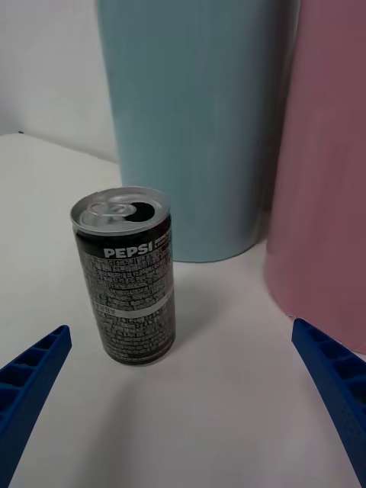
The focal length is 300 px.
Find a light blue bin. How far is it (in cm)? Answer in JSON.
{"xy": [191, 121], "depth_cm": 21.3}
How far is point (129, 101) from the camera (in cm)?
22.5
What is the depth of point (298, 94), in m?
0.170
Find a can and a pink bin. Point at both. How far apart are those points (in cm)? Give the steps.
Can: pixel (131, 286), depth ≈ 15.6 cm
Pink bin: pixel (328, 152), depth ≈ 15.7 cm
Difference across the image ≈ 12.5 cm
Depth difference = 15.7 - 15.6 = 0.1 cm
Total distance = √(difference across the image² + depth difference²) = √(12.5² + 0.1²) = 12.5 cm
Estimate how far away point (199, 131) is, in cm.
21.7
